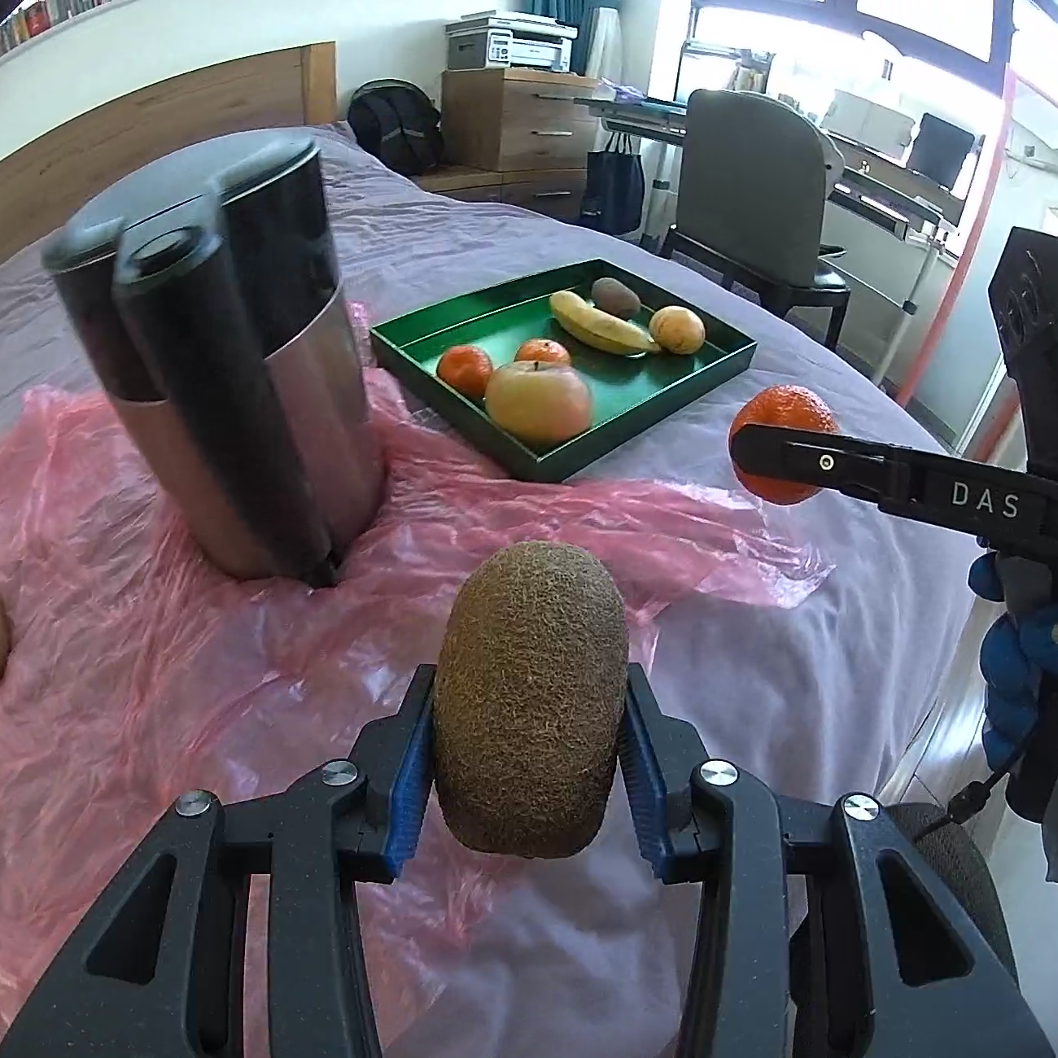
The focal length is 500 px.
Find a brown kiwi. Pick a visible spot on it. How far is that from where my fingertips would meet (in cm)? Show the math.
Where the fingertips would meet: at (522, 681), depth ≈ 13.1 cm
Brown kiwi: at (531, 701), depth ≈ 9.0 cm
Ahead = object depth - fingertip depth = 9.0 - 13.1 = -4.1 cm
Right of the fingertips ≈ 0.2 cm
Down from the fingertips ≈ -0.7 cm
Distance = sqrt(ahead^2 + right^2 + down^2) = sqrt((-4.1)^2 + 0.2^2 + (-0.7)^2) = 4.2 cm
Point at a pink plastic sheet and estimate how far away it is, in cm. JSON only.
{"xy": [156, 668], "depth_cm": 22.7}
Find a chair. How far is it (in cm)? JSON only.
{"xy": [754, 204], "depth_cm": 84.3}
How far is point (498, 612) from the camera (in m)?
0.100
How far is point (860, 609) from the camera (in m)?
0.269
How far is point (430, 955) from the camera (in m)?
0.160
